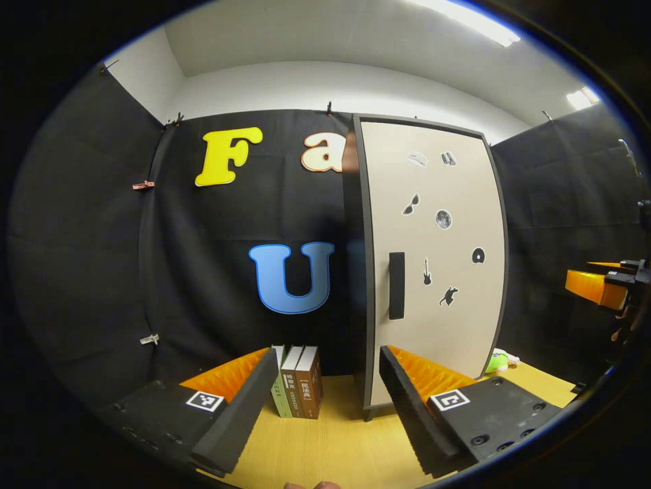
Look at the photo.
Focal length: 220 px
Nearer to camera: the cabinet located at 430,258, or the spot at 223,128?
the cabinet located at 430,258

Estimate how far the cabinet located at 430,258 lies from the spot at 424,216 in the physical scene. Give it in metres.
~0.096 metres

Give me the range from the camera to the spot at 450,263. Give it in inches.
Roughly 15.7 inches.

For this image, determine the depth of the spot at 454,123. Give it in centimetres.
Somewhere near 94.0 centimetres.

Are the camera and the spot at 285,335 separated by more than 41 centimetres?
Yes

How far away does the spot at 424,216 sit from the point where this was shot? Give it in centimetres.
Approximately 40.3 centimetres.

